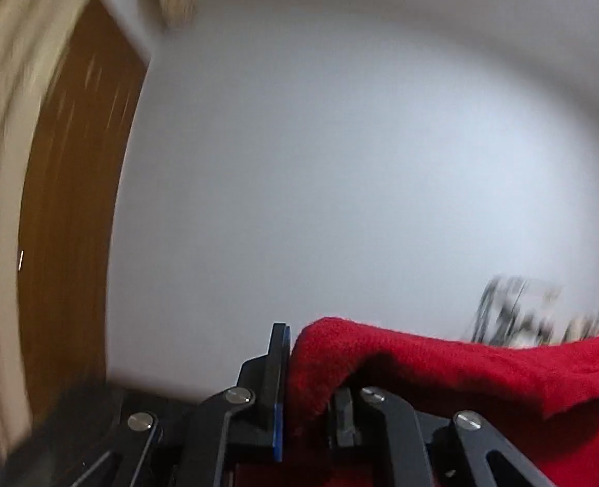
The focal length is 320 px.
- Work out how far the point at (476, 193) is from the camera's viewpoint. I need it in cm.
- Around 176.1 centimeters.
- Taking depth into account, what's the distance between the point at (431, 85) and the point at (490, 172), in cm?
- Around 67.0 centimeters.
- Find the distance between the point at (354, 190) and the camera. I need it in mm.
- Around 1737 millimeters.
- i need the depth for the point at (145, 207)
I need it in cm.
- Around 169.5 centimeters.
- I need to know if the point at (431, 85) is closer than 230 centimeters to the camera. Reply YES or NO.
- YES.
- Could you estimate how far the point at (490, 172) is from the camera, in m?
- Around 1.757 meters.
